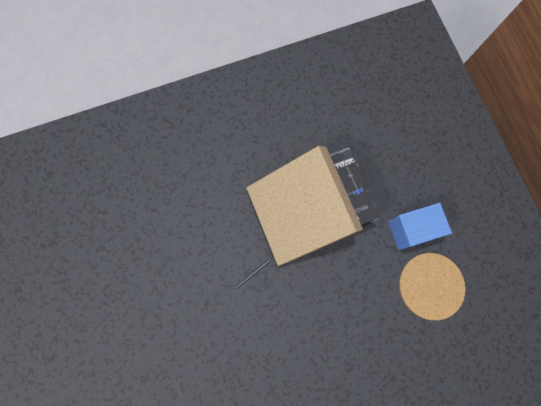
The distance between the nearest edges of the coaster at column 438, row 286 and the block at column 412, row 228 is 16 mm.
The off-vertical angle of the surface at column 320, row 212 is 52°.
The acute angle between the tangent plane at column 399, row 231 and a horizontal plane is 90°.
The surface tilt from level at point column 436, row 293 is 0°.
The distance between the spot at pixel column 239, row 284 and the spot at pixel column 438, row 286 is 298 mm.
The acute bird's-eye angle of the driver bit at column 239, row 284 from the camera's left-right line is 39°.
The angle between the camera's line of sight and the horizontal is 77°.
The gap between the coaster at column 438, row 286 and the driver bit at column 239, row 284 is 197 mm.
